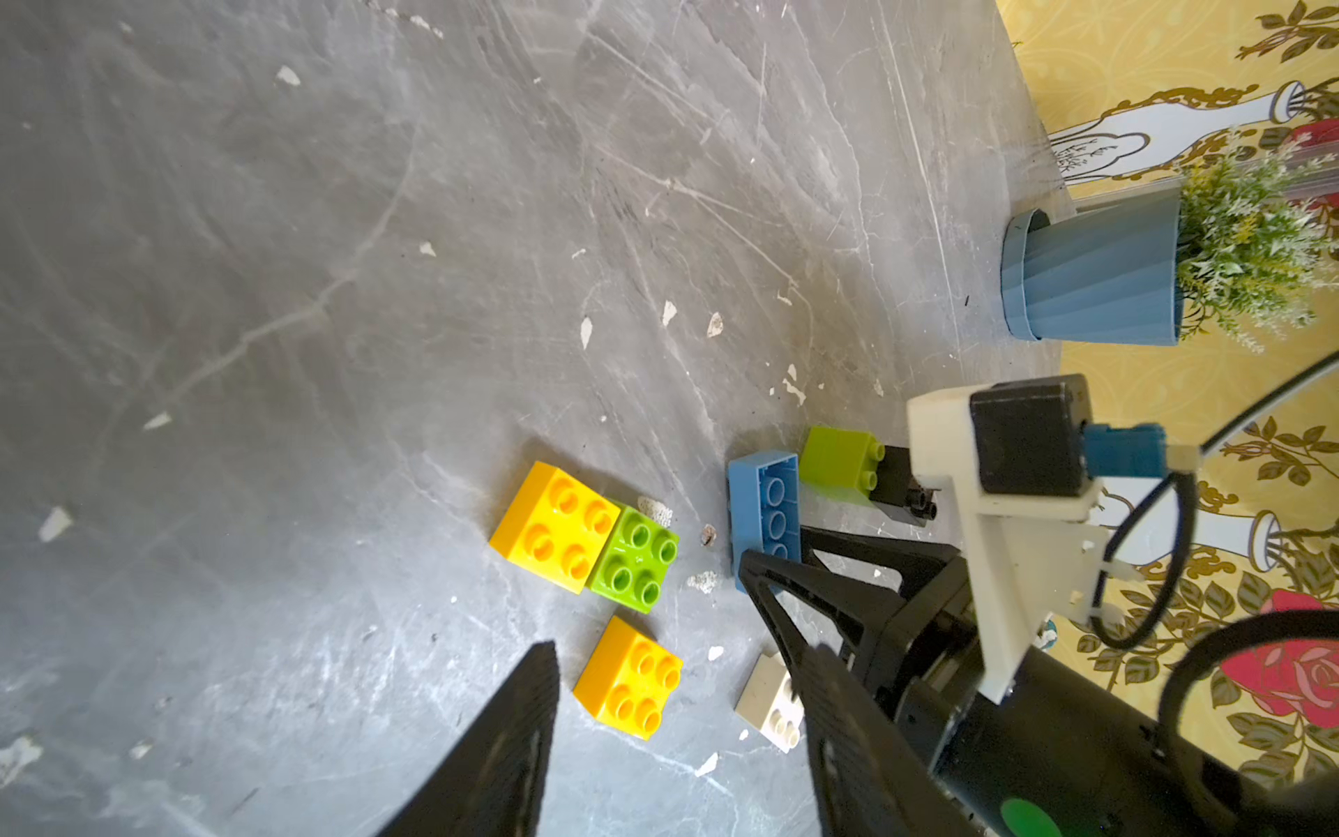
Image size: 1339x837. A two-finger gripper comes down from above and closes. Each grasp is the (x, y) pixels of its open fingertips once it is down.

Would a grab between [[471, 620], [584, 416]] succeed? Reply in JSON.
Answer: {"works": true}

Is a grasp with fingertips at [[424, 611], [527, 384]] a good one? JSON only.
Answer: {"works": false, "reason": "misses"}

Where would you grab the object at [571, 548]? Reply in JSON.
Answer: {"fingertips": [[552, 613], [616, 469]]}

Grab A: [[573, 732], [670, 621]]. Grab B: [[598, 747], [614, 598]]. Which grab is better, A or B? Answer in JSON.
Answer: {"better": "A", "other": "blocked"}

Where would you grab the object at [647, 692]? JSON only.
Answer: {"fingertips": [[559, 636], [677, 697]]}

